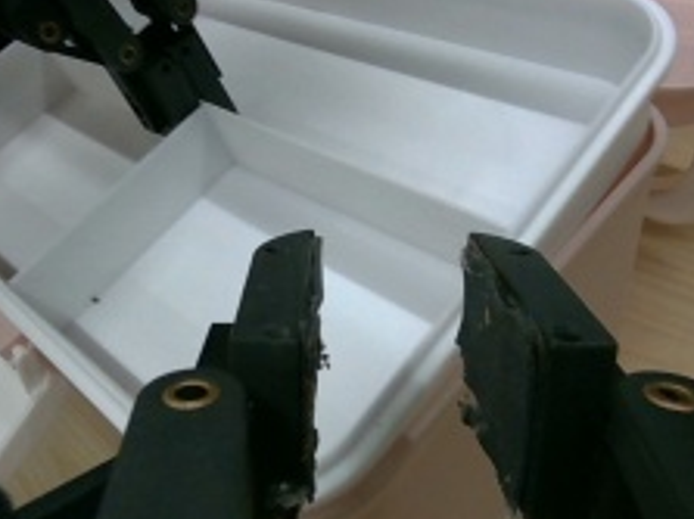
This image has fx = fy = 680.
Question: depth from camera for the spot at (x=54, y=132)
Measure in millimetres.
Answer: 258 millimeters

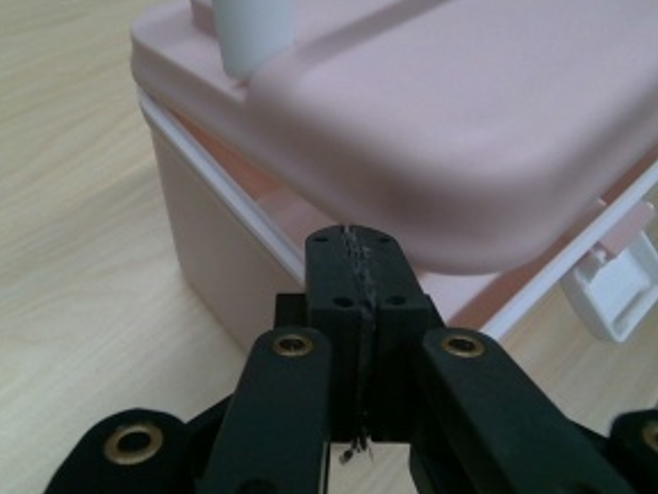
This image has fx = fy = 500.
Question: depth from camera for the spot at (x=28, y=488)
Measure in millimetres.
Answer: 212 millimeters

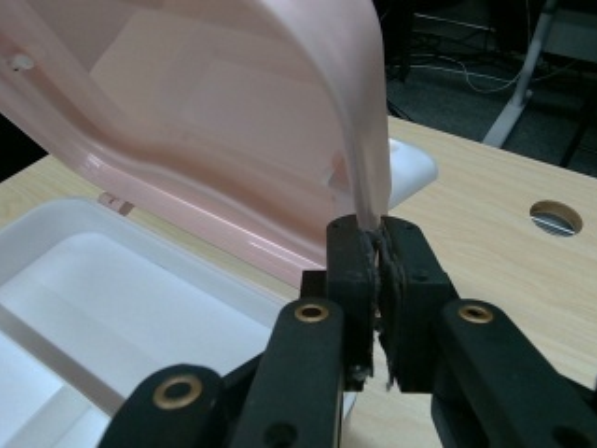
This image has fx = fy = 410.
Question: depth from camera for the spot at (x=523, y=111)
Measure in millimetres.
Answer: 1590 millimeters

